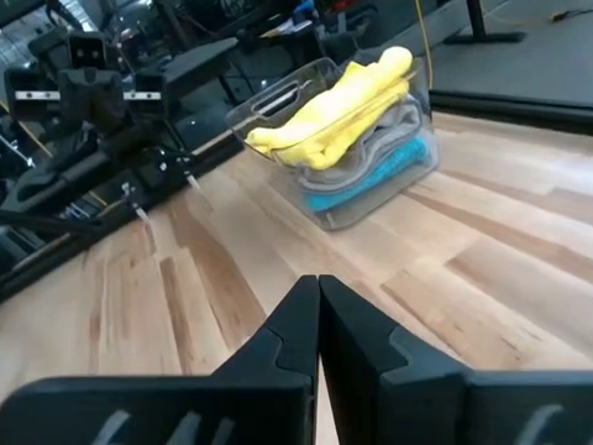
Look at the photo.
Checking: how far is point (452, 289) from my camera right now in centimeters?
Close to 28.7 cm.
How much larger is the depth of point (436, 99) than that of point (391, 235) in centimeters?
Something like 16.3 cm.
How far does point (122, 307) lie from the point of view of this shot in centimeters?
Maybe 47.0 cm.
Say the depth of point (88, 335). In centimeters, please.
It's roughly 45.1 cm from the lens.
